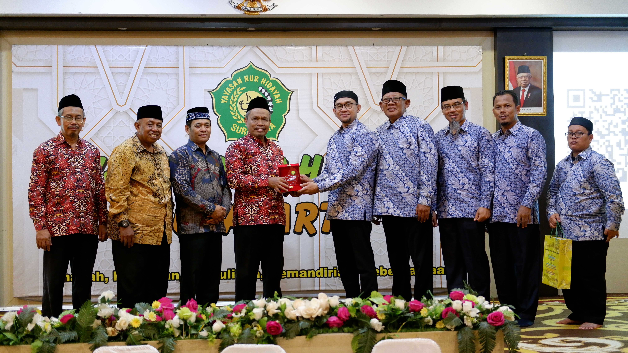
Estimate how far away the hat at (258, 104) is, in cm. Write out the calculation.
Endpoints: (247, 108), (269, 106)
True size: about 15.9 cm
Apparent size = sqrt((269 - 247)^2 + (108 - 106)^2) = 22 px
Focal length: about 880 px
Depth = focal length * true size / apparent size = 880 * 15.9 / 22 = 636.0 cm
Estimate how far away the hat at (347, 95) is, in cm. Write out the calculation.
Endpoints: (333, 98), (358, 97)
True size: about 17.7 cm
Apparent size = sqrt((358 - 333)^2 + (98 - 97)^2) = 25 px
Depth = focal length * true size / apparent size = 880 * 17.7 / 25 = 623.0 cm
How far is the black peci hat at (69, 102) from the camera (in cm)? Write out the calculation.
Endpoints: (58, 106), (82, 105)
True size: about 17.1 cm
Apparent size = sqrt((82 - 58)^2 + (106 - 105)^2) = 24 px
Depth = focal length * true size / apparent size = 880 * 17.1 / 24 = 627.0 cm
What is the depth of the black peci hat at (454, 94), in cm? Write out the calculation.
Endpoints: (441, 94), (463, 91)
True size: about 16.6 cm
Apparent size = sqrt((463 - 441)^2 + (94 - 91)^2) = 22 px
Depth = focal length * true size / apparent size = 880 * 16.6 / 22 = 664.0 cm
